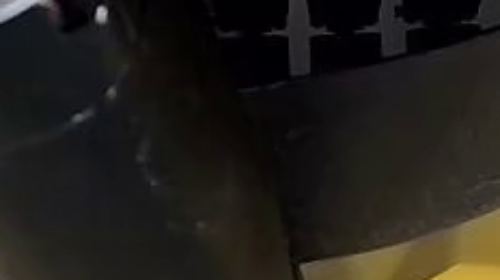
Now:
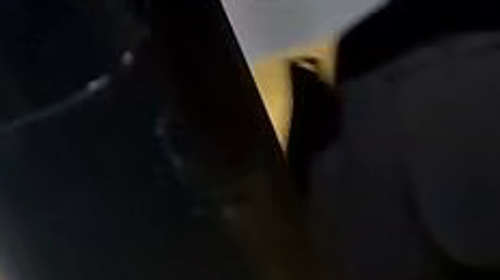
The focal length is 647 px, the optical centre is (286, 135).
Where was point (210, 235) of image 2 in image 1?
on the gripper
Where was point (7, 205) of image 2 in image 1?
on the gripper
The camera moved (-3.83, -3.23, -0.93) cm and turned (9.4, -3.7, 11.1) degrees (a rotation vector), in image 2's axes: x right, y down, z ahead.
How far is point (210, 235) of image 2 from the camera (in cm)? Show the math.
Same point in image 1: it moves with the camera, so can't triangulate
Estimated depth ≈ 6.2 cm
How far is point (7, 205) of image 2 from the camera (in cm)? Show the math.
Same point in image 1: it moves with the camera, so can't triangulate
Estimated depth ≈ 5.7 cm
